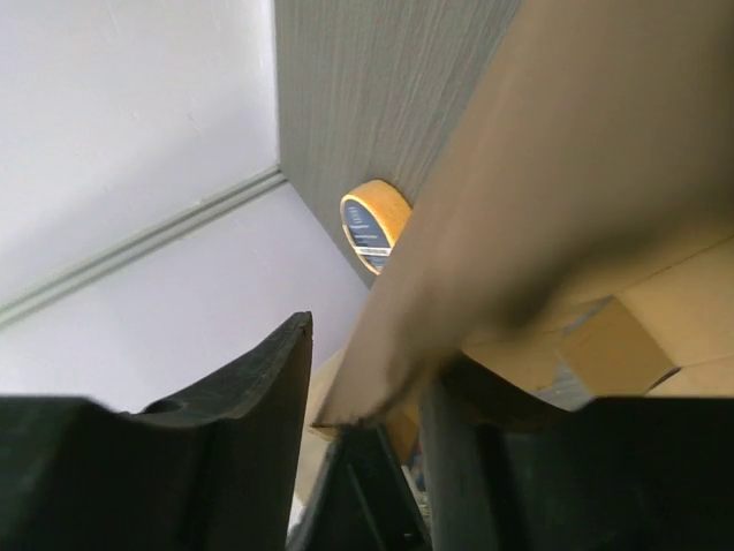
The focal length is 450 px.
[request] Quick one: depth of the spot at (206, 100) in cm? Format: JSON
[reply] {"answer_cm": 58.2}
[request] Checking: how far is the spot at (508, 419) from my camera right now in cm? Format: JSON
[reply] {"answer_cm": 7.1}
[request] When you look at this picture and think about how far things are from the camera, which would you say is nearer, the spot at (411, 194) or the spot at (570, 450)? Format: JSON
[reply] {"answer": "spot at (570, 450)"}
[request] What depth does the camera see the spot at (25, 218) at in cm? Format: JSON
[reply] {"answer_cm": 56.4}
